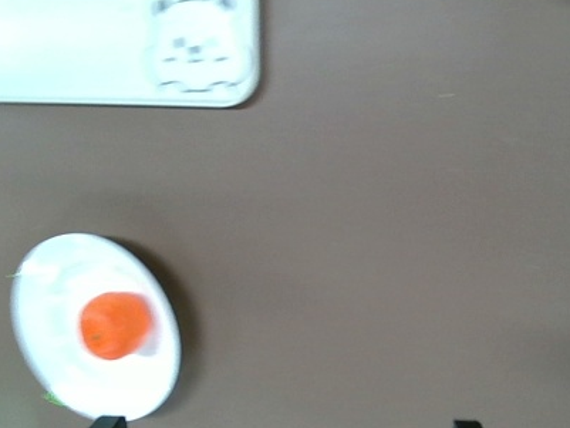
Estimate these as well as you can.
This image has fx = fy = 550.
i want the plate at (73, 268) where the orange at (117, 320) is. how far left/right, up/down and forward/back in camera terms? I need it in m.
right 0.072, then down 0.052, then back 0.053
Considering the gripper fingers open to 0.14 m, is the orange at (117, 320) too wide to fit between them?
No.
